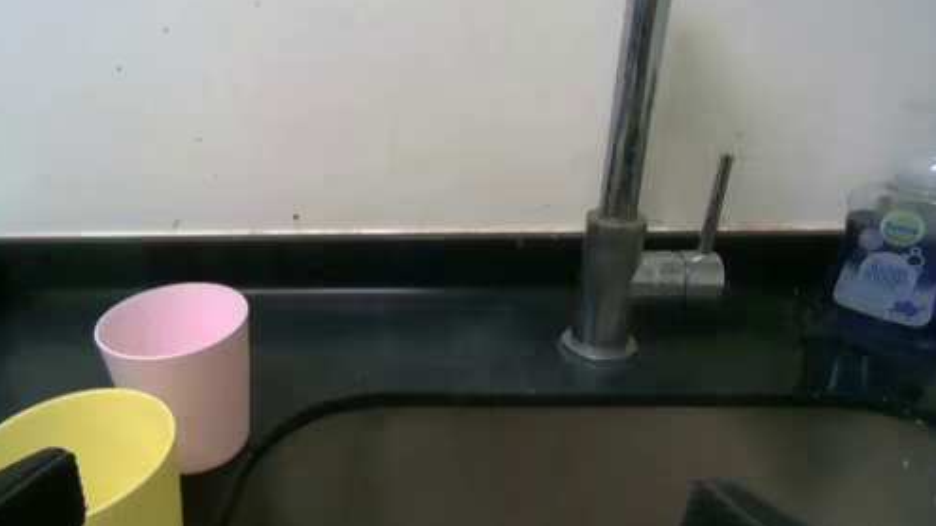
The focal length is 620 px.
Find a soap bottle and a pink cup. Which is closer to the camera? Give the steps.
Soap bottle: at (916, 243), depth: about 40.6 cm
Pink cup: at (171, 337), depth: about 33.9 cm
Compare the depths: 33.9 < 40.6
Closer to the camera: pink cup
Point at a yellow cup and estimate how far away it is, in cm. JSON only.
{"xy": [108, 424], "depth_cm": 26.2}
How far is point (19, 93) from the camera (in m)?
0.460
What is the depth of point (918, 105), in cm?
44.3
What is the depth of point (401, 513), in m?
0.302
